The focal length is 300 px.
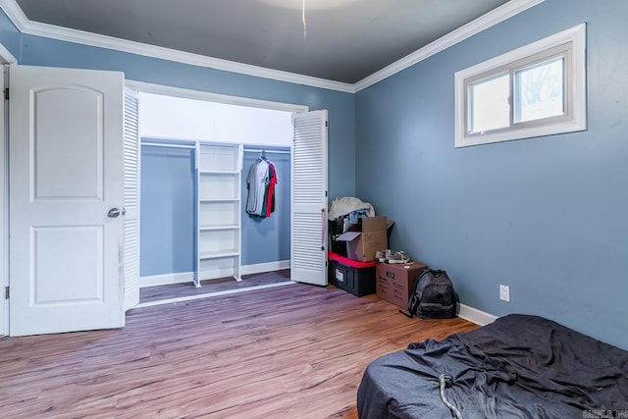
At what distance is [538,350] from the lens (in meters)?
1.79

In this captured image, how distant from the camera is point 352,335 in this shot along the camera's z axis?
2473mm

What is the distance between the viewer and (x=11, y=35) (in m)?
2.51

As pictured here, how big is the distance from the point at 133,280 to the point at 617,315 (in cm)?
392

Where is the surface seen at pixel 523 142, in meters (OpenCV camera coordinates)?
(1.63, -0.52, 2.33)

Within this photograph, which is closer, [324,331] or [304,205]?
[324,331]

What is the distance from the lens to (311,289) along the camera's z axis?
3686mm

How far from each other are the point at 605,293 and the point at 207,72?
4015 mm

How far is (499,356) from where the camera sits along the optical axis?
174 centimetres

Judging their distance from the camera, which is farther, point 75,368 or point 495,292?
point 495,292

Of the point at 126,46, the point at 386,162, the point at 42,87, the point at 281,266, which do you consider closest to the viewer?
the point at 42,87

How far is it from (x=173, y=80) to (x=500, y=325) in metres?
3.77

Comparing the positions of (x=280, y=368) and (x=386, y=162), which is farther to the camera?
(x=386, y=162)

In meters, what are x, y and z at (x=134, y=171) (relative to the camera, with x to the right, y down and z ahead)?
(-1.85, -0.39, 3.10)

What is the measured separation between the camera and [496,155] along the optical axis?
2.53 metres

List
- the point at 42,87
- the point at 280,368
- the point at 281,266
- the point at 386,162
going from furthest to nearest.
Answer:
the point at 281,266 → the point at 386,162 → the point at 42,87 → the point at 280,368

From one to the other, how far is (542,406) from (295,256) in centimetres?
293

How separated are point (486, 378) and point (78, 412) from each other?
2123 mm

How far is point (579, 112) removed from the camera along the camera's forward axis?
2006mm

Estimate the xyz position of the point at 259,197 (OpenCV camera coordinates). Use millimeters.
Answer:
(-777, -168, 4285)

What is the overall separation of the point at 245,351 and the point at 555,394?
1840 mm

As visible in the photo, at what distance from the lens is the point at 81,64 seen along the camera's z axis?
289 centimetres

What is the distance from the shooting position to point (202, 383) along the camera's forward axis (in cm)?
185
